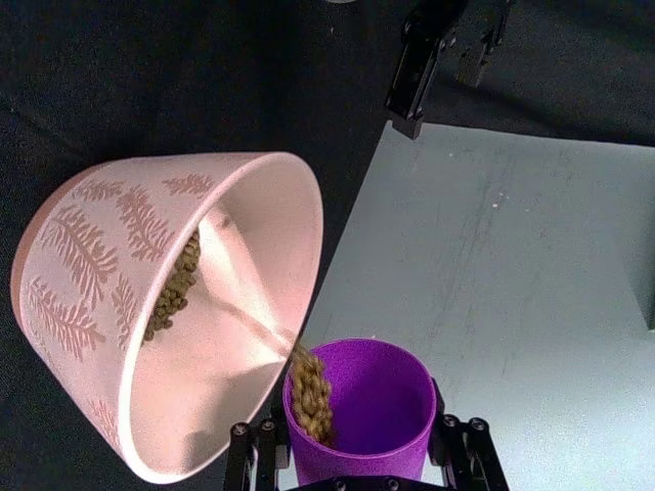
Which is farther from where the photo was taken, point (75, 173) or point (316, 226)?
point (316, 226)

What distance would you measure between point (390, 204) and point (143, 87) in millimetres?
692

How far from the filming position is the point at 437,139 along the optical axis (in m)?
0.859

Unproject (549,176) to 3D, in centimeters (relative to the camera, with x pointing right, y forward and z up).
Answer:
(43.6, 78.6, 13.7)

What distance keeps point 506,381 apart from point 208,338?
63.4cm

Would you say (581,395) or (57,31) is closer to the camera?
(57,31)

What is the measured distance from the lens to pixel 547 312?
71.4cm

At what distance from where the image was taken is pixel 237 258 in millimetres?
232

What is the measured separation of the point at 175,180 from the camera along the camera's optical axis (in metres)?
0.134

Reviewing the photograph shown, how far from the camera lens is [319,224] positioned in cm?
21.4

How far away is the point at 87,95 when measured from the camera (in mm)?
159

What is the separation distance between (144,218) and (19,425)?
0.130m

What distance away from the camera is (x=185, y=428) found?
0.176m

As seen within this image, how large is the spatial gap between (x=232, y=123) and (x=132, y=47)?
84 mm

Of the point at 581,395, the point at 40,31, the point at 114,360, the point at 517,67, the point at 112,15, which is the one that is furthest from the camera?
the point at 517,67

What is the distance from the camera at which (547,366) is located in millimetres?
689

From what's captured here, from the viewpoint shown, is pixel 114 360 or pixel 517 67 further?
pixel 517 67

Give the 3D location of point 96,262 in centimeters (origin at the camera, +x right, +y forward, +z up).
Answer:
(-7.1, 12.4, -0.5)

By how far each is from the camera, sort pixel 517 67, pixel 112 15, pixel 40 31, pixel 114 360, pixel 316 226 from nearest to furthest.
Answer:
pixel 114 360
pixel 40 31
pixel 112 15
pixel 316 226
pixel 517 67

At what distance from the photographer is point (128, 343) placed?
109 millimetres

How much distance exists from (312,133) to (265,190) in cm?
18.3

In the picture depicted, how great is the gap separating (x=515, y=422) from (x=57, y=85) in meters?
0.762

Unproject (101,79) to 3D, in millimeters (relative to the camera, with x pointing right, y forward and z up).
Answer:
(-91, 162, 68)
